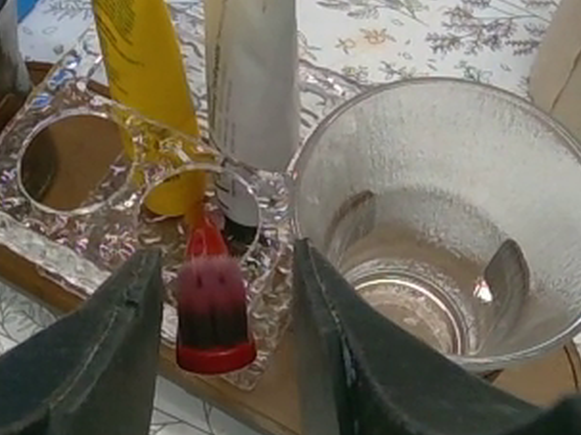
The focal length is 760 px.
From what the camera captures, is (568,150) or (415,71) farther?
(415,71)

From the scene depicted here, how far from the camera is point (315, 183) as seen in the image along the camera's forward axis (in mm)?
211

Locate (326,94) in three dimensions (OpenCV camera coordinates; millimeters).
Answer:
(11, -40, 242)

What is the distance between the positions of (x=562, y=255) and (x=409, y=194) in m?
0.053

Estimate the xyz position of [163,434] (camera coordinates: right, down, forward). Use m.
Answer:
(-0.050, 0.085, 0.299)

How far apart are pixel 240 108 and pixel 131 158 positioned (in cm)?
4.2

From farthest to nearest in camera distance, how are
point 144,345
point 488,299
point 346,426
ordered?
point 488,299
point 144,345
point 346,426

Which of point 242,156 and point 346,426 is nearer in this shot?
point 346,426

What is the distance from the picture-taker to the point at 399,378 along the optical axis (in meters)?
0.086

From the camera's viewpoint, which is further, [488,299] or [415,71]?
[415,71]

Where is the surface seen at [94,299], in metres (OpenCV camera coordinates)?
(-0.029, 0.012, 0.112)

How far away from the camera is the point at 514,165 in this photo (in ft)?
0.728

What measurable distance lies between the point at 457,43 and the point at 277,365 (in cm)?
20.8

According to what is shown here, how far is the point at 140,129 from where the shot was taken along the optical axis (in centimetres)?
23.8

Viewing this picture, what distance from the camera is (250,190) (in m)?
0.229

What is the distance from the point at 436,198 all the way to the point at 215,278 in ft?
0.419

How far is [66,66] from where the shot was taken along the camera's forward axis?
24.7 centimetres

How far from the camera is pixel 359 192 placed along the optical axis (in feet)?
0.781

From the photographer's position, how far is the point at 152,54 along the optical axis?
0.214 meters

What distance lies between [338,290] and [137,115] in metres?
0.139

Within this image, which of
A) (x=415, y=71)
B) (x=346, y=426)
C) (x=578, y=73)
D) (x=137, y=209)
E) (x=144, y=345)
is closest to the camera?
(x=346, y=426)

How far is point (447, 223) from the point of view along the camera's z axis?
0.838 feet

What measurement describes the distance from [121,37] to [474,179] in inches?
4.49
